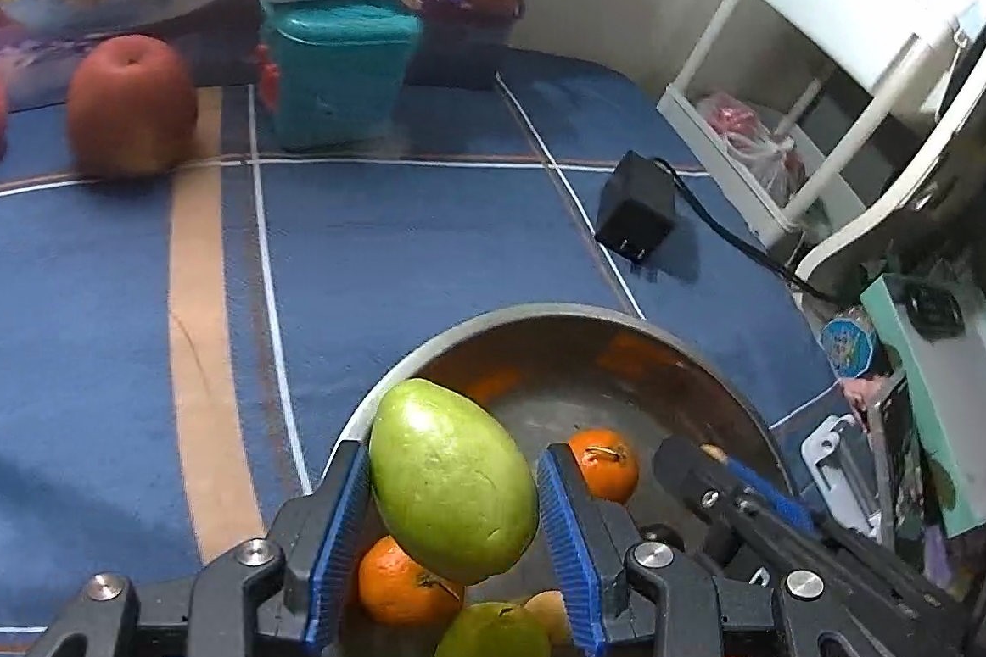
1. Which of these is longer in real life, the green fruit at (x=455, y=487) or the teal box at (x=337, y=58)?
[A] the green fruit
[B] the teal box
B
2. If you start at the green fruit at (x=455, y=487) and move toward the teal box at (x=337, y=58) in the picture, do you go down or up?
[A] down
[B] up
B
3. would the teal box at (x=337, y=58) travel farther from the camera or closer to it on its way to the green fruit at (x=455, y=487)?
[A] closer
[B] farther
A
